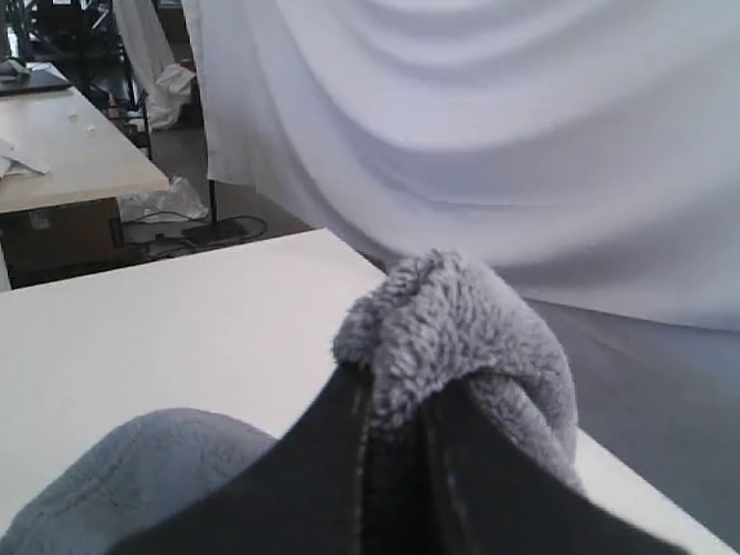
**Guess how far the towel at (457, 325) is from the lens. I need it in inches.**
~4.1 inches.

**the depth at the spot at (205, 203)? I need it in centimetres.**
~366.1 centimetres.

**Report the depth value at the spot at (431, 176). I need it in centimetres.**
~154.3 centimetres.

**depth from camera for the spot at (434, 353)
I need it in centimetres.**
~10.0 centimetres.

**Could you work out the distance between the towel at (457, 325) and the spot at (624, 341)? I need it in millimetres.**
~1143 millimetres.

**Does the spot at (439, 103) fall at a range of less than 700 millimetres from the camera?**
No.

